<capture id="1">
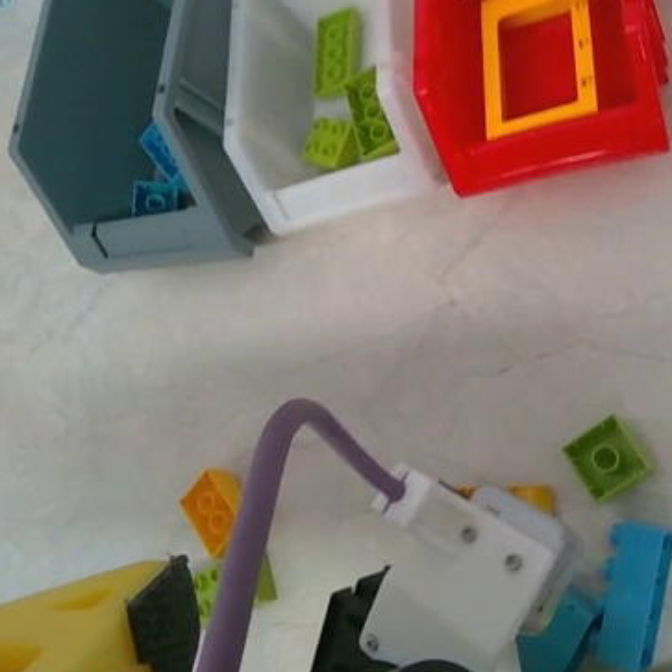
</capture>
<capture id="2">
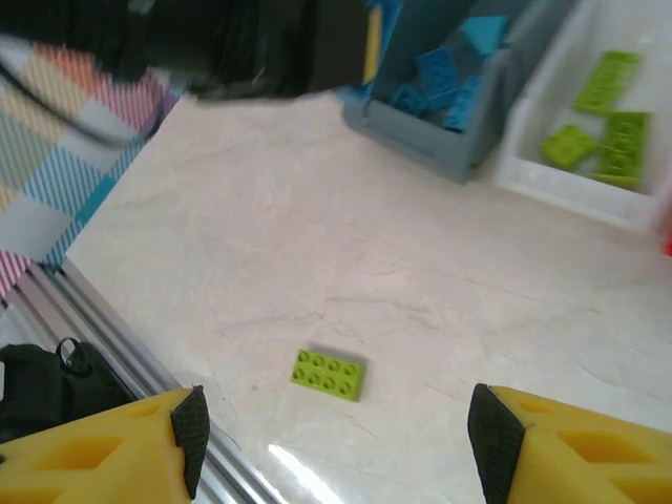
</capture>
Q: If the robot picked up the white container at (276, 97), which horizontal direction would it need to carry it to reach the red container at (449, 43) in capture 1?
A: right
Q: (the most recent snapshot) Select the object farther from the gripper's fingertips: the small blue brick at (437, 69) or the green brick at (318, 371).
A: small blue brick
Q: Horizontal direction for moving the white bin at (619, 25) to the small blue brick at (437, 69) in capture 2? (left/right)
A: left
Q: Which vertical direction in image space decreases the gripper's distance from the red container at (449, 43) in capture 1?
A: up
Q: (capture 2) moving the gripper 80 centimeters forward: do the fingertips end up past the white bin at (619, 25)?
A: yes
